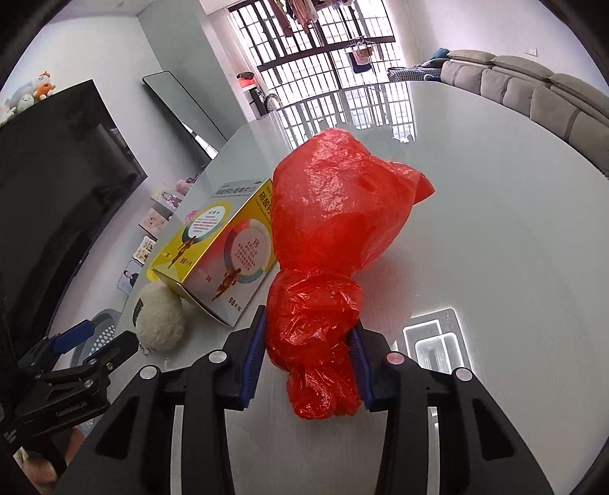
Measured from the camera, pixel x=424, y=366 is 11.8 centimeters away.
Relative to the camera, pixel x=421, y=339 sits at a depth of 13.0 centimeters.
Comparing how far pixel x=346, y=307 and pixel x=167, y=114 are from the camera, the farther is pixel x=167, y=114.
